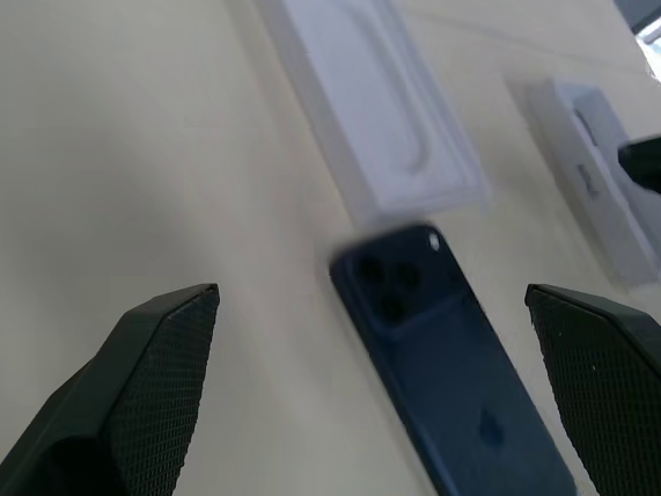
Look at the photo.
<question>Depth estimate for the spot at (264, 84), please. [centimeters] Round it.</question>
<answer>23 cm</answer>
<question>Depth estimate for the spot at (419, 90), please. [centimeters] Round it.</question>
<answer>30 cm</answer>
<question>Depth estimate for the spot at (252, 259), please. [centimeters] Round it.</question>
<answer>18 cm</answer>
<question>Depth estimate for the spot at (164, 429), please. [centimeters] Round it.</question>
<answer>7 cm</answer>
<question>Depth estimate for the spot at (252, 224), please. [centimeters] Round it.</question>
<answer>19 cm</answer>
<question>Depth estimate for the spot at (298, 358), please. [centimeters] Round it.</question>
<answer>18 cm</answer>
